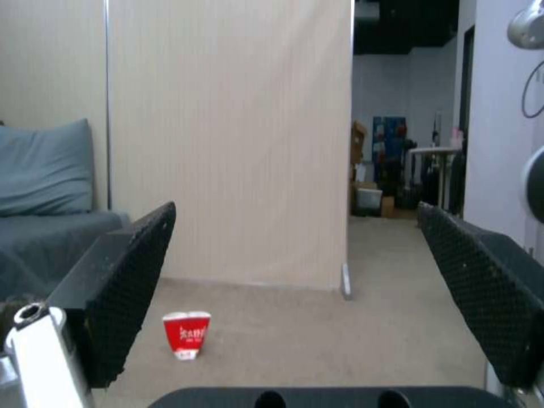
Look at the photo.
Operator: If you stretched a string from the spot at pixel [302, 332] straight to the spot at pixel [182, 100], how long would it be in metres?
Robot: 1.08 m
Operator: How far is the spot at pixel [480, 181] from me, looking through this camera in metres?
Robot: 1.68 m
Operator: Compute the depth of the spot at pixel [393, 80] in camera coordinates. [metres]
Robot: 5.36 m
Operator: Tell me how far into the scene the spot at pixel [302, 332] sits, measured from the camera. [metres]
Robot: 1.06 m
